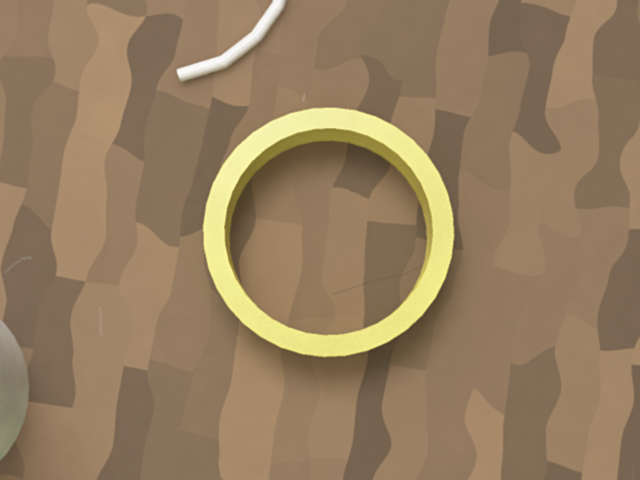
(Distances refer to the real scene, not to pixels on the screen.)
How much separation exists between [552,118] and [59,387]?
0.216 metres

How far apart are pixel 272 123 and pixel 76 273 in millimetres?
96

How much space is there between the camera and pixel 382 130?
1.379 feet

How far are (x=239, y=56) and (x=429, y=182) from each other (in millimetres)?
91

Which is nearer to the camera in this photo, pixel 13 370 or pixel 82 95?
pixel 13 370

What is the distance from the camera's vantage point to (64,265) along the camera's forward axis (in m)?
0.439

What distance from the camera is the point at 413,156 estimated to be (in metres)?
0.419

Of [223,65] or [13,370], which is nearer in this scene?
[13,370]

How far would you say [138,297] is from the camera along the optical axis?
1.437 feet

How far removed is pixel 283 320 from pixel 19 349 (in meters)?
0.101

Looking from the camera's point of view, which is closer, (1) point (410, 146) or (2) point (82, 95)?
(1) point (410, 146)

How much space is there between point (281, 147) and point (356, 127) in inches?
1.27

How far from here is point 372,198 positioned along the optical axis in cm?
44.2

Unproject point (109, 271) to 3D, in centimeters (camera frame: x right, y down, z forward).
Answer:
(-8.1, 1.2, 43.9)

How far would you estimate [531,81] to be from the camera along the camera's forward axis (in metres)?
0.447

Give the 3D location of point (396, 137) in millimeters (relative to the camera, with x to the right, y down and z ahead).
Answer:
(28, -38, 420)

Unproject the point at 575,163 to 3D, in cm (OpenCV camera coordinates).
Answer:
(9.9, -3.0, 44.3)

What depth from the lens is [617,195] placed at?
0.442m

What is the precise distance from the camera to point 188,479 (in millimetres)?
431

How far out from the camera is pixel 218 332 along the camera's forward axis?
437mm

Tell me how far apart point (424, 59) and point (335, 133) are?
5.0cm
